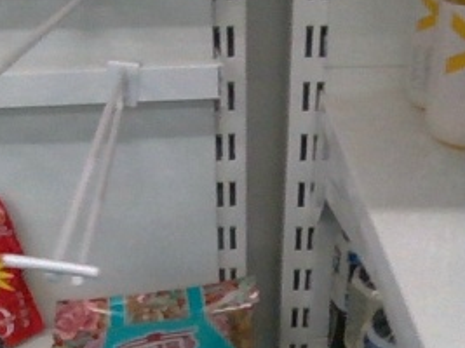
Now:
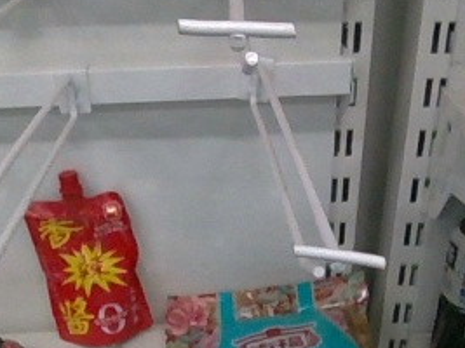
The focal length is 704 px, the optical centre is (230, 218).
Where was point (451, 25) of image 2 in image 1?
[323, 28]
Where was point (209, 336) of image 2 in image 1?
[95, 341]
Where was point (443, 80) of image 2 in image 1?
[320, 84]
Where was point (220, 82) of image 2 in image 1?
[88, 87]
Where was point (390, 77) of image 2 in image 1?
[272, 81]
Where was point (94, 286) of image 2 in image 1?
out of view
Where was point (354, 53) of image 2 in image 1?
[228, 56]
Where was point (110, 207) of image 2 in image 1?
out of view
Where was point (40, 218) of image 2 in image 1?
out of view
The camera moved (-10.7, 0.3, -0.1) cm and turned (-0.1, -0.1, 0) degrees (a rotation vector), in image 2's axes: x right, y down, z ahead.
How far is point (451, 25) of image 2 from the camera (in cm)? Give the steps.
Same point in image 1: (323, 28)
Lens distortion: small
Without the rotation = (323, 28) rotated by (0.1, 0.1, 0) degrees = (324, 27)
Disparity in x = 324 - 451 = -127 px
Pixels from centre = 324 - 230 = 94 px
Depth = (focal length · move right - pixels from centre · move ahead) / disparity = (704 · (-10.7) - 94 · (-0.1)) / (-127) = (-7532.8 - (-9.4)) / (-127) = -7523.4 / (-127) = 59.2 cm
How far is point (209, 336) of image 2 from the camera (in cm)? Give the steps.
Same point in image 1: (95, 341)
Lens distortion: small
Without the rotation = (95, 341) rotated by (0.1, 0.1, 0) degrees = (96, 340)
Disparity in x = 96 - 209 = -113 px
Pixels from centre = 96 - 230 = -134 px
Depth = (focal length · move right - pixels from centre · move ahead) / disparity = (704 · (-10.7) - (-134) · (-0.1)) / (-113) = (-7532.8 - 13.4) / (-113) = -7546.2 / (-113) = 66.8 cm
